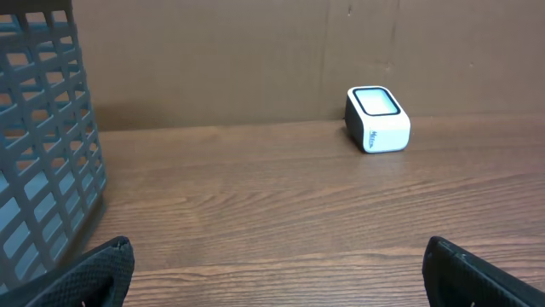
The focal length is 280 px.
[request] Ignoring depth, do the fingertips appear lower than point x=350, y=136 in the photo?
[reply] Yes.
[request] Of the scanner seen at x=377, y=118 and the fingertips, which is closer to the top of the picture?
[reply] The scanner seen at x=377, y=118 is closer to the top edge than the fingertips.
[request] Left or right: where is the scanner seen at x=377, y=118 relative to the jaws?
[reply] Relative to the end effector, the scanner seen at x=377, y=118 falls on the right.
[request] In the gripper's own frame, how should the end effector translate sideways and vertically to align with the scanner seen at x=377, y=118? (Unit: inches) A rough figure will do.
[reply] To line the gripper up with the scanner seen at x=377, y=118 in its own frame, it should move 7in right and 3in down.
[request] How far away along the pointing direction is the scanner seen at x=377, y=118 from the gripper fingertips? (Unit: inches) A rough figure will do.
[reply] In the gripper's forward direction, the gap from the tips to the scanner seen at x=377, y=118 measures 16in.
